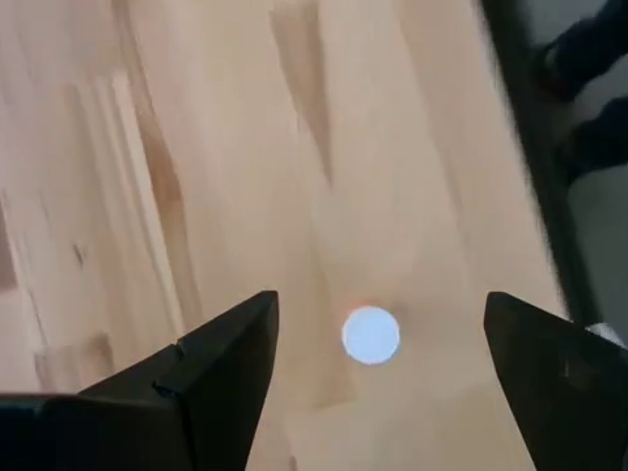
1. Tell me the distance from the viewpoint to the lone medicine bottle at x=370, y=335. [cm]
20.5 centimeters
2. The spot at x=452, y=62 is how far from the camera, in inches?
11.2 inches
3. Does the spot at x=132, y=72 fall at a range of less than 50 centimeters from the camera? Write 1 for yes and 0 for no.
1
